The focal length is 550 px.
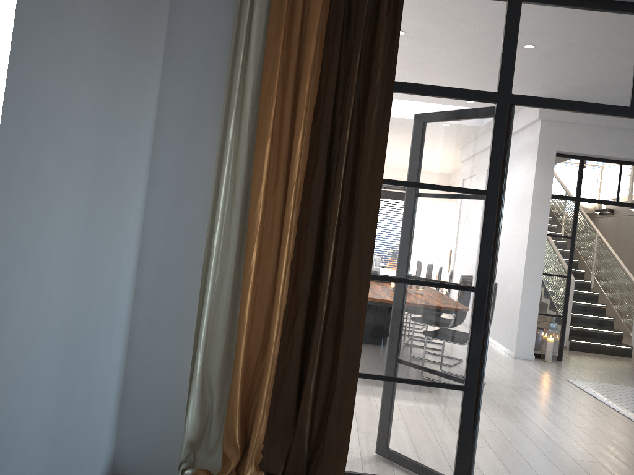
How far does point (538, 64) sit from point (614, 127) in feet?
16.0

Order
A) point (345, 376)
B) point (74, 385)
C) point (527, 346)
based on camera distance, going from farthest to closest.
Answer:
point (527, 346)
point (345, 376)
point (74, 385)

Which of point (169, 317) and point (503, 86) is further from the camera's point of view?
point (503, 86)

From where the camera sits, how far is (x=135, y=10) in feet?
7.67

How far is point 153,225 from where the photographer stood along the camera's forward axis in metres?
2.73

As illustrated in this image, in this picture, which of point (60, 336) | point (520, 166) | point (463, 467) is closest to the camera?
point (60, 336)

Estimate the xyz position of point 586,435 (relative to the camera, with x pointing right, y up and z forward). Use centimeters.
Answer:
(206, -162, 420)

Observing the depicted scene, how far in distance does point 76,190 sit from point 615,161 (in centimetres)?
710

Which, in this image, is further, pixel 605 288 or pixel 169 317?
pixel 605 288

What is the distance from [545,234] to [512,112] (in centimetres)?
460

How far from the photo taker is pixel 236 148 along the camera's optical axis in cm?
267

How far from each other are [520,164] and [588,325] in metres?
3.00

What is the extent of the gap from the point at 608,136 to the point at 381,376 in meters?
5.68

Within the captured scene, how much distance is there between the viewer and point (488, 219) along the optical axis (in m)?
2.89

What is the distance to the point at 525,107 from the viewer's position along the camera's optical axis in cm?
755

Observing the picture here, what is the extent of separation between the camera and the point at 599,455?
12.4ft

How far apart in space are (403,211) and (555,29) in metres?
1.26

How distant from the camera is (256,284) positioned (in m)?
2.61

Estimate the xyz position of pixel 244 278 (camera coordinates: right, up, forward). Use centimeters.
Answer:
(-34, -26, 258)

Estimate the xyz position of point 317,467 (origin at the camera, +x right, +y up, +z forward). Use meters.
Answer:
(0.00, -1.10, 2.48)

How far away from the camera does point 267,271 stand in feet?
8.61

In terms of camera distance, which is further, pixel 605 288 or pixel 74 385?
pixel 605 288

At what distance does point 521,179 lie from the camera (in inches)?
297
